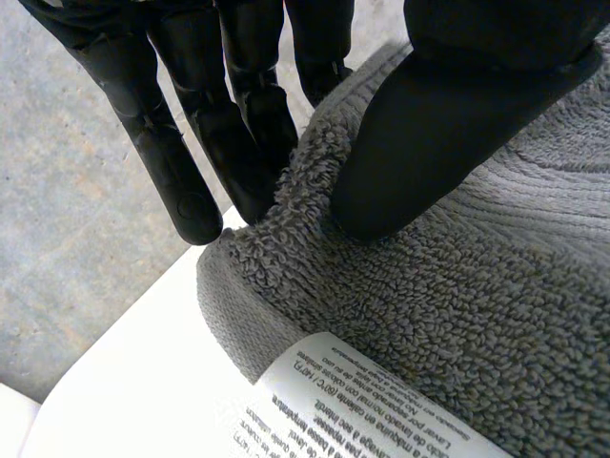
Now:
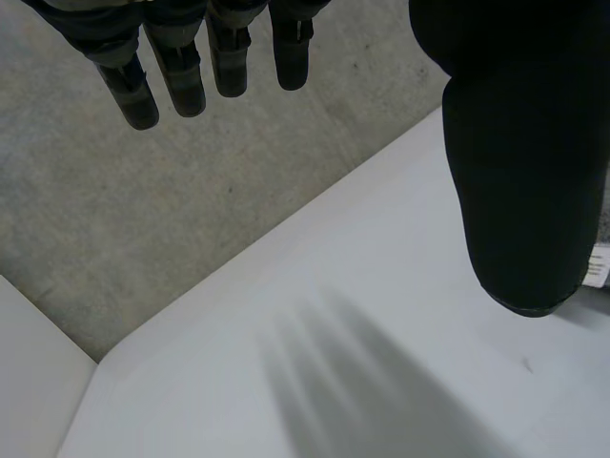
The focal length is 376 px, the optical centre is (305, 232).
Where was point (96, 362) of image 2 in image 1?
[39, 403]
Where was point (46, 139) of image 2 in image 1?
out of view
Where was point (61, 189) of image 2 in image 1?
out of view
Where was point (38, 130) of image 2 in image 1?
out of view
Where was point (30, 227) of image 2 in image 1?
out of view
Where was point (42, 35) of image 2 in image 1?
out of view
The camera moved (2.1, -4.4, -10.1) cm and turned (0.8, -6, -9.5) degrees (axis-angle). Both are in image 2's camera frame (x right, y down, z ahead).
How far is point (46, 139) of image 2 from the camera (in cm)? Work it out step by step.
Match in image 1: out of view, so can't triangulate
Estimated depth ≈ 55.5 cm
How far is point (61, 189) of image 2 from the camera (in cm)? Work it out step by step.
Match in image 1: out of view, so can't triangulate
Estimated depth ≈ 57.5 cm
